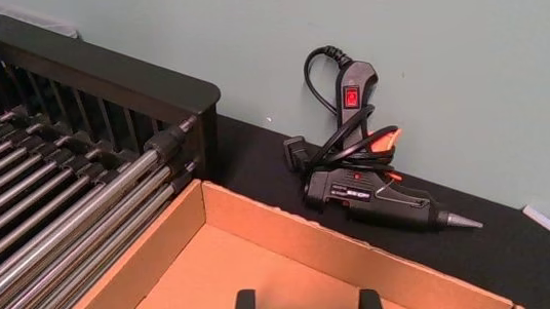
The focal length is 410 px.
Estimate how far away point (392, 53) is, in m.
0.274
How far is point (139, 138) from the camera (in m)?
0.281
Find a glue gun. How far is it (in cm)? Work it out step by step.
Position in the image: (389, 203)
Opposite edges: (306, 202), (397, 139)
Span in pixels = √((397 - 306)² + (202 - 139)²) = 111 px
True span ≈ 7.8 cm
Distance from the camera = focal length × true span / span in pixels = 410 × 7.8 / 111 = 28.8 cm
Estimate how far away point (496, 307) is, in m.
0.213
